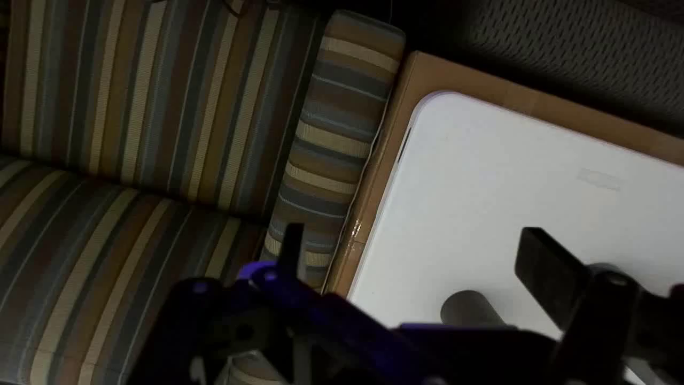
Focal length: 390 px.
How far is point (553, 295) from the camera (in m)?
0.14
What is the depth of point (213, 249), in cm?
76.5
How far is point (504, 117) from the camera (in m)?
0.57
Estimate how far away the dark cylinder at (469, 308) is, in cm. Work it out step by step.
True size ≈ 8.2 cm
Edges: (441, 308), (493, 308)
Size in the image = 493 - 441 = 52 px
Depth = focal length × true size / size in the image = 390 × 8.2 / 52 = 61.5 cm
